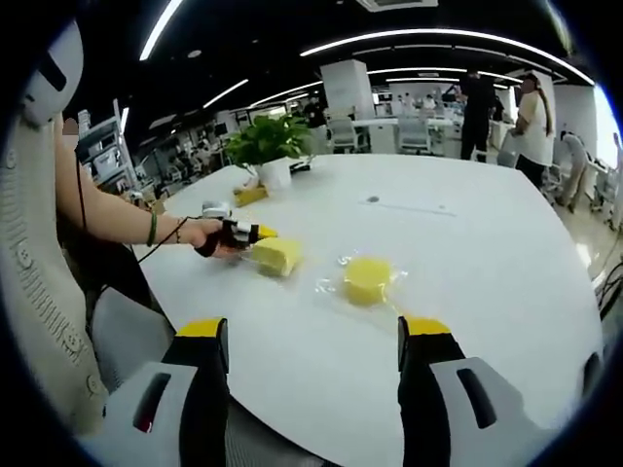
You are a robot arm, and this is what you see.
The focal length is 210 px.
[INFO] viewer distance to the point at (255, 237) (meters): 0.45
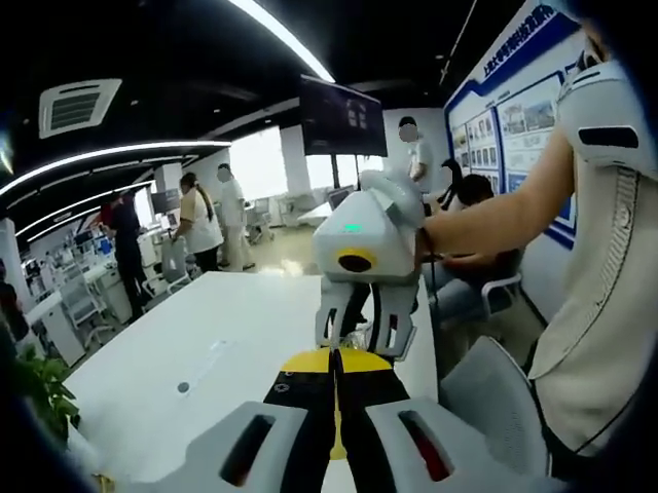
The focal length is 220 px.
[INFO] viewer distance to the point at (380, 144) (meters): 1.10
